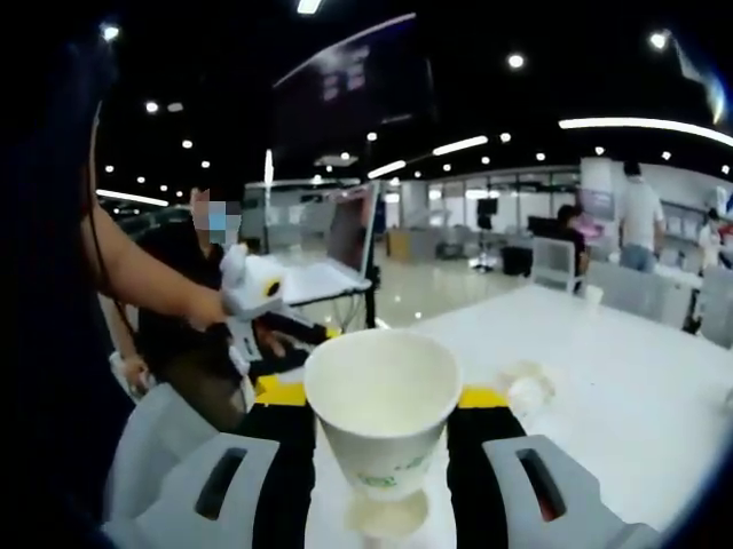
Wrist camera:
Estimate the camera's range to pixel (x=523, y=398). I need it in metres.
The depth is 0.257 metres.
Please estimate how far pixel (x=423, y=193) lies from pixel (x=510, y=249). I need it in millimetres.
Estimated: 2509 millimetres.
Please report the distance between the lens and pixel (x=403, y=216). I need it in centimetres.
Maybe 567.8 centimetres.
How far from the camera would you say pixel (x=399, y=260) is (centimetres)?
That's 544.8 centimetres.
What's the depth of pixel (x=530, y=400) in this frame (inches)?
10.0 inches, roughly.
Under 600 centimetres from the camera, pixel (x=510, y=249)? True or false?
True.
